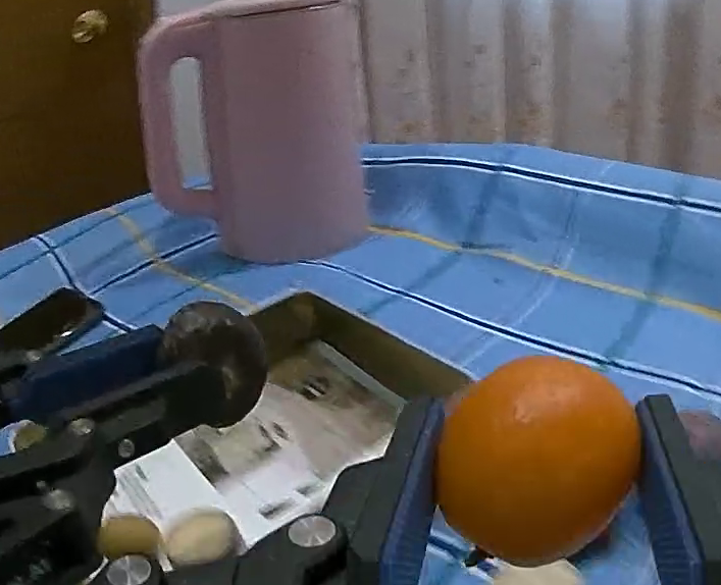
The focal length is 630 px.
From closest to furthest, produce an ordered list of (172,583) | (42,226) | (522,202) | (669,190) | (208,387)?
(172,583) < (208,387) < (669,190) < (522,202) < (42,226)

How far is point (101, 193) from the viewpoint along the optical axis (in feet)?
3.740

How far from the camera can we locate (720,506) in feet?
0.233

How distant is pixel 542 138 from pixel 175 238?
90.3 centimetres

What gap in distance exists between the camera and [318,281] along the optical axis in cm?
48.1

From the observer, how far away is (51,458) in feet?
0.430

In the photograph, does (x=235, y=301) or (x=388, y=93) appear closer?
(x=235, y=301)

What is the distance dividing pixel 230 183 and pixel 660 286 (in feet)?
1.126

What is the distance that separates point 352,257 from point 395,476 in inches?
16.73

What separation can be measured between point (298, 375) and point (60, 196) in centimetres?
93.9

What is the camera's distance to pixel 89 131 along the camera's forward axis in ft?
3.570

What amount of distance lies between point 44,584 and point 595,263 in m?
0.405

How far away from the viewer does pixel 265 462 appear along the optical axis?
31.4 cm

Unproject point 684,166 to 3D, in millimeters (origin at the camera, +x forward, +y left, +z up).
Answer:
(1310, -755, 298)

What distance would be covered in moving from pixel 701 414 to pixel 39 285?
508mm

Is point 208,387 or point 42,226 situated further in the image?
point 42,226

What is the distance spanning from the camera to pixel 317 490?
292mm

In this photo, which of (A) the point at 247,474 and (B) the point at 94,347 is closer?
(B) the point at 94,347

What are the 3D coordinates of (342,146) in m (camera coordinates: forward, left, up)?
(0.510, 0.018, 0.119)

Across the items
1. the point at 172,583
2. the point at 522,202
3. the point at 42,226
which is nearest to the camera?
the point at 172,583

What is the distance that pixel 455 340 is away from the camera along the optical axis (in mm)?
387

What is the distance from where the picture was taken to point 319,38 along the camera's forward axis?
46.0 cm

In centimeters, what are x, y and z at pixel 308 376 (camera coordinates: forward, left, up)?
(37.1, 3.2, -4.9)
